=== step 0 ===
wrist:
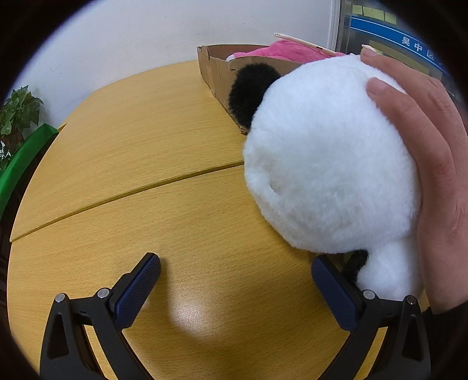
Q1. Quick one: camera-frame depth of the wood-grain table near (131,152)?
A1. Close to 19.8 cm.

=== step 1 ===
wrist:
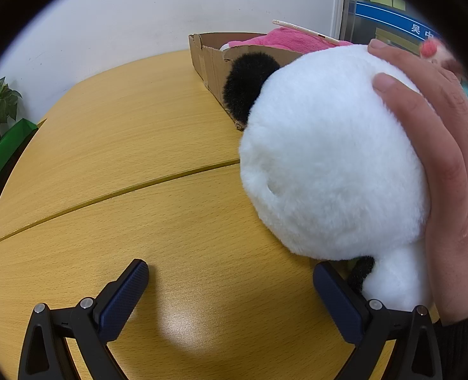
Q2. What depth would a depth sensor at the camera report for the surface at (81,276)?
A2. Approximately 10.6 cm.

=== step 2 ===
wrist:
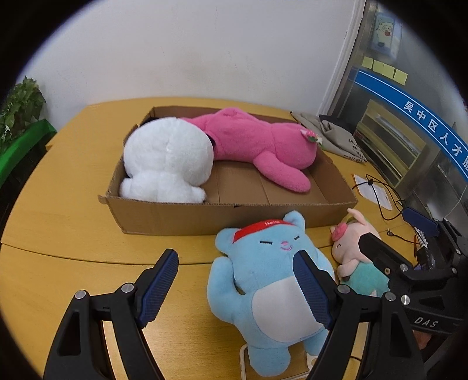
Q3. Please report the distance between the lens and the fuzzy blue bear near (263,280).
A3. Its depth is about 17.8 cm.

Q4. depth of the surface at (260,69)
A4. The camera is 68.7 cm from the surface at (260,69).

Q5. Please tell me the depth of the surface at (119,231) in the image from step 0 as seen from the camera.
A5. Estimated at 13.5 cm.

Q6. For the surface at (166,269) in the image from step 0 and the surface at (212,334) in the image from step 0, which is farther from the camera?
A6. The farther one is the surface at (166,269) in the image from step 0.

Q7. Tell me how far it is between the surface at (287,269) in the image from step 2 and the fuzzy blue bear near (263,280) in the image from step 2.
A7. Looks like 2.8 cm.

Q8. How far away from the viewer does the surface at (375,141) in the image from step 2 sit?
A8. About 68.9 cm.

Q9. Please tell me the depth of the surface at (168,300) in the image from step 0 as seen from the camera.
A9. Around 10.5 cm.

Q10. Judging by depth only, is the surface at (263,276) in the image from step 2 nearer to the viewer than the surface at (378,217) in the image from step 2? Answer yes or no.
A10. yes

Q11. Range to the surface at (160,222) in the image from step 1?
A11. Roughly 14.1 cm.

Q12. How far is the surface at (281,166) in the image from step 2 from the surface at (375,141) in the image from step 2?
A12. ~74.8 cm

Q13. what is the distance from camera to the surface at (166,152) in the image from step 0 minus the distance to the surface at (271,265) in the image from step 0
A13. The surface at (166,152) in the image from step 0 is 7.2 cm farther back.

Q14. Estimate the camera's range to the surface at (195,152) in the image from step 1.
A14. 19.3 cm or so.

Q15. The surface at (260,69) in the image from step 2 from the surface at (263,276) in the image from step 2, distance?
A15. About 88.5 cm apart.

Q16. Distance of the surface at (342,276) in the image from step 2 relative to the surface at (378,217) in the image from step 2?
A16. Best guess: 33.0 cm.

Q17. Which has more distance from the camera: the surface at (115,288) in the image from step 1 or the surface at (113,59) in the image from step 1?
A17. The surface at (113,59) in the image from step 1 is farther.

